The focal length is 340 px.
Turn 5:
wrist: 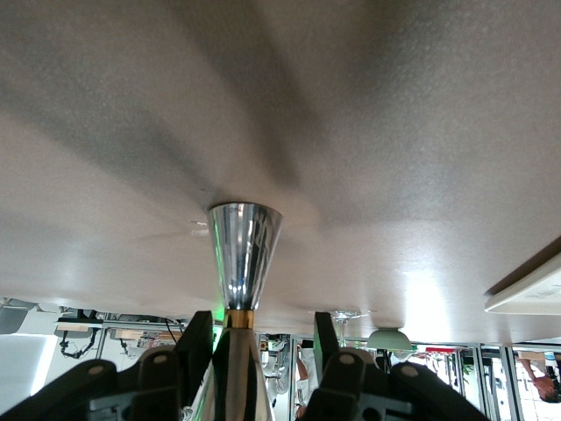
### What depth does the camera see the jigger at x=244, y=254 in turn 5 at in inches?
Depth: 6.2in.

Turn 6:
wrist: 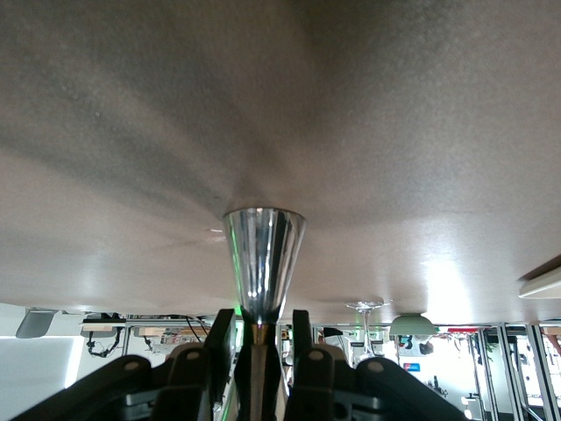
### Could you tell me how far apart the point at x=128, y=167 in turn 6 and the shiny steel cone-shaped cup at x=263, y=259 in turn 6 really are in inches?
I'd say 2.5in.

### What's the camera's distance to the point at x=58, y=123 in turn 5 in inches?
The point at x=58, y=123 in turn 5 sits about 4.4in away.

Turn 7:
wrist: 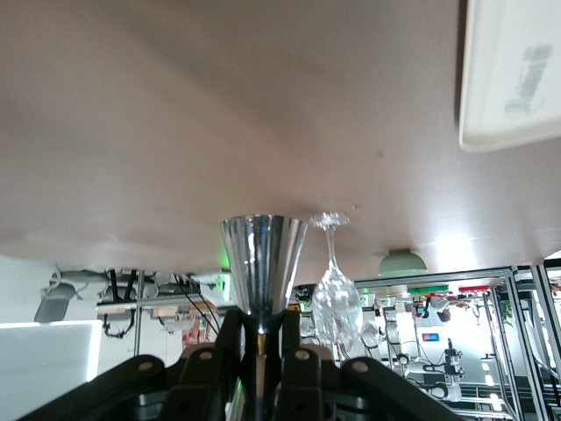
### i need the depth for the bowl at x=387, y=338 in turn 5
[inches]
Looks like 38.6in.

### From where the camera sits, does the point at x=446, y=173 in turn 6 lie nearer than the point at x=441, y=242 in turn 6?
yes

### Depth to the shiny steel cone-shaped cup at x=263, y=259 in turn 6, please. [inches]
Estimated at 5.7in.

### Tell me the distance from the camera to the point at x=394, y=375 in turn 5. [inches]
The depth is 4.2in.

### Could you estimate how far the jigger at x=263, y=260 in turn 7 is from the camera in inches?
It's roughly 5.6in from the lens.

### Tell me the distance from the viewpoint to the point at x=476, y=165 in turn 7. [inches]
About 15.2in.

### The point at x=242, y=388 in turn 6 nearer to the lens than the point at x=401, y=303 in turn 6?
yes

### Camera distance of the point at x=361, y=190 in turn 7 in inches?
Its depth is about 17.6in.

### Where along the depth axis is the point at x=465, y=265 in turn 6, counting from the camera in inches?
About 10.7in from the camera.

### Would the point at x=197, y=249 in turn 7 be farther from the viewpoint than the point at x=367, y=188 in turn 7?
yes

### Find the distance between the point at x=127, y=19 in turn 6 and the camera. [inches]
The depth is 2.4in.

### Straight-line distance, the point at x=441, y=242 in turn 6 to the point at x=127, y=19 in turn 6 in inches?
Approximately 7.7in.

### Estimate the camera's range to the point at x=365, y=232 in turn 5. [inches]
Looks like 7.7in.

